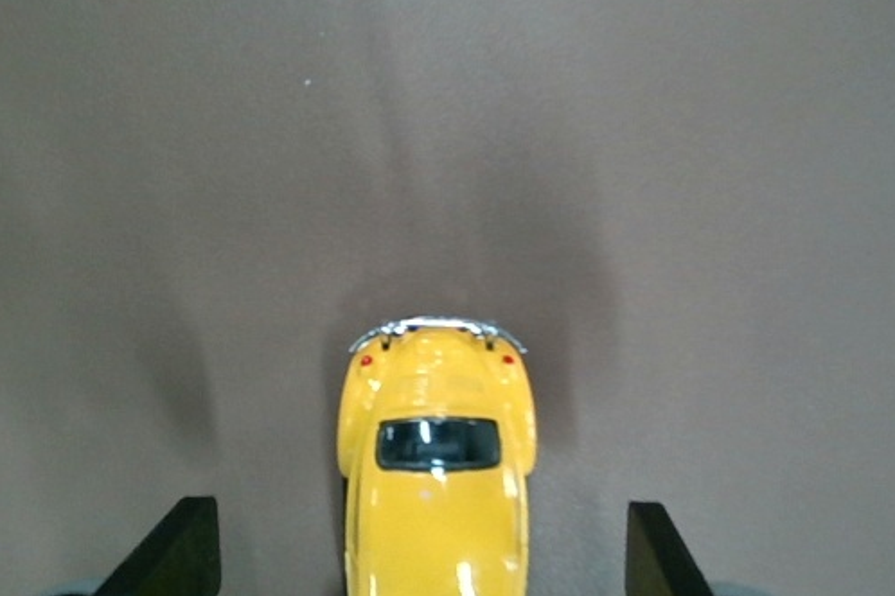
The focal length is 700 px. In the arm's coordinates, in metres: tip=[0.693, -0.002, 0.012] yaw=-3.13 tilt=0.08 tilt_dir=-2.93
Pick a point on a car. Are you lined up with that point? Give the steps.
Car: at (434, 523)
Going straight down, the gripper lands at: (429, 517)
Error right in the picture ~ 0.000 m
Error up in the picture ~ 0.009 m
Picture right, in the arm's axes = (cos(yaw), sin(yaw)) = (cos(-3.13), sin(-3.13)) = (-1.000, -0.012)
Picture up, in the arm's axes = (-sin(yaw), cos(yaw)) = (0.012, -1.000)
Move = error right * picture right + error up * picture up = 0.000 * (-1.000, -0.012) + 0.009 * (0.012, -1.000) = (0.000, -0.009) m
Goal = tip + move = (0.693, -0.002) + (0.000, -0.009) = (0.693, -0.011) m
Distance to move = sqrt(0.000**2 + (-0.009)**2) = 0.009 m
Lined up (within 0.02 m)? 0.009 < 0.02, so yes
